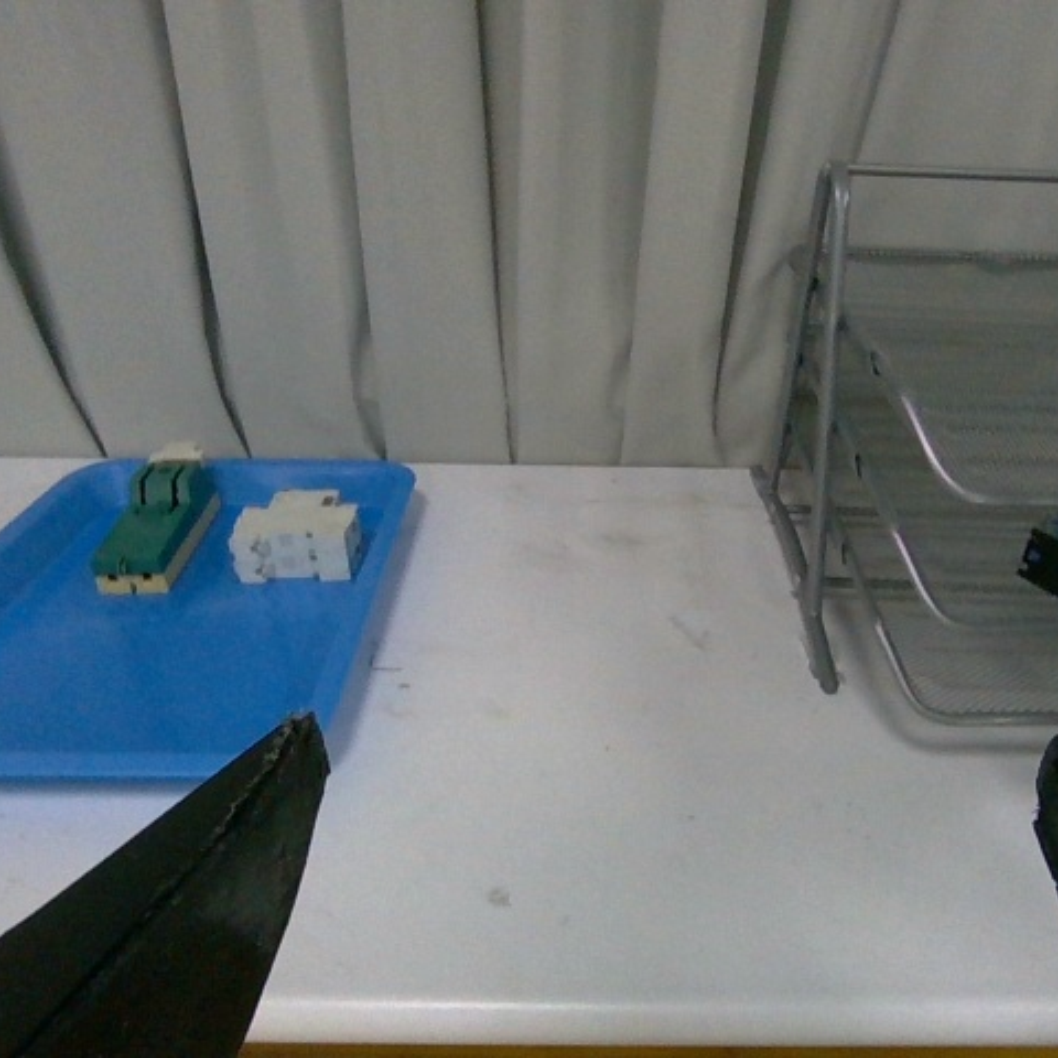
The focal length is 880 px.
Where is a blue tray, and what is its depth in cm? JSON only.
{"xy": [16, 662], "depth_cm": 52.5}
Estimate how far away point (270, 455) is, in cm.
72.5
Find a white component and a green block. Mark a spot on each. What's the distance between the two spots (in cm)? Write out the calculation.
White component: at (296, 538), depth: about 56.7 cm
Green block: at (157, 530), depth: about 58.6 cm
Gap across the image: about 10.0 cm
Depth gap = 58.6 - 56.7 = 1.9 cm
Distance = sqrt(gap across the image^2 + depth gap^2) = sqrt(10.0^2 + 1.9^2) = 10.2 cm
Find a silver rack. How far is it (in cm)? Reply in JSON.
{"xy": [940, 441], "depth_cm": 37.6}
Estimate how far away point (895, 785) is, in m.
0.44
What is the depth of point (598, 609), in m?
0.57
